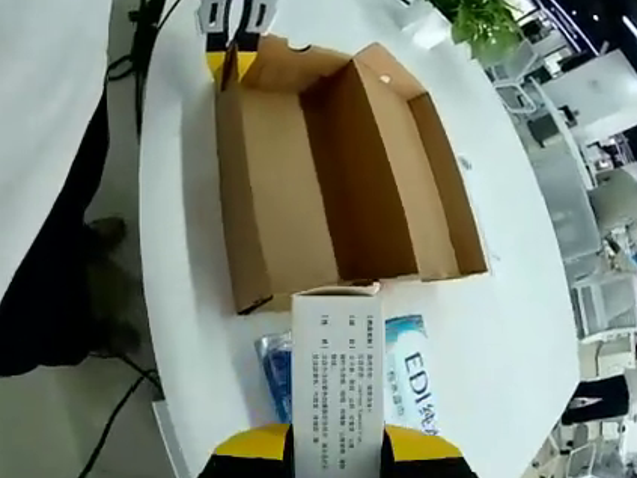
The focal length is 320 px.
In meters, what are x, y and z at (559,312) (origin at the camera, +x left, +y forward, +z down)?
(-0.738, 0.749, 0.196)

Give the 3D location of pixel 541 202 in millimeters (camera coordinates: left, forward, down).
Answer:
(-778, 920, -158)

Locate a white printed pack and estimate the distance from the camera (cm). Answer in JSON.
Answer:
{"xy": [339, 413], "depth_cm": 8.6}

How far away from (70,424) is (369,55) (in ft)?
3.73

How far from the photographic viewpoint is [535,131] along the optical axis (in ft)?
12.11

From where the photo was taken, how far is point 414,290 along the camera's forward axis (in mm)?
416

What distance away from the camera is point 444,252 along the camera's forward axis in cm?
37.8

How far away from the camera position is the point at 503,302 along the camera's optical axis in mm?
547

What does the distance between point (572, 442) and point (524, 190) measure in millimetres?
2635

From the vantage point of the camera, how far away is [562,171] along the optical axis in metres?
1.06

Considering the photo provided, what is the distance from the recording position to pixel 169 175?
0.29 metres

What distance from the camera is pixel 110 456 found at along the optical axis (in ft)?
2.07

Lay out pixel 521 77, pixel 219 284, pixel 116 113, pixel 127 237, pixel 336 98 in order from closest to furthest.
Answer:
pixel 219 284, pixel 336 98, pixel 127 237, pixel 116 113, pixel 521 77

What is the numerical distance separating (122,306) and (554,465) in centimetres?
401.2

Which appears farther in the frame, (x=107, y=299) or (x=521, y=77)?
(x=521, y=77)

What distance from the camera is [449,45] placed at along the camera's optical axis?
0.97m

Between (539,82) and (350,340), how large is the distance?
243.55 inches

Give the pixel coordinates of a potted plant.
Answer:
[467,0]

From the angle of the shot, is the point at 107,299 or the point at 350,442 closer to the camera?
the point at 350,442
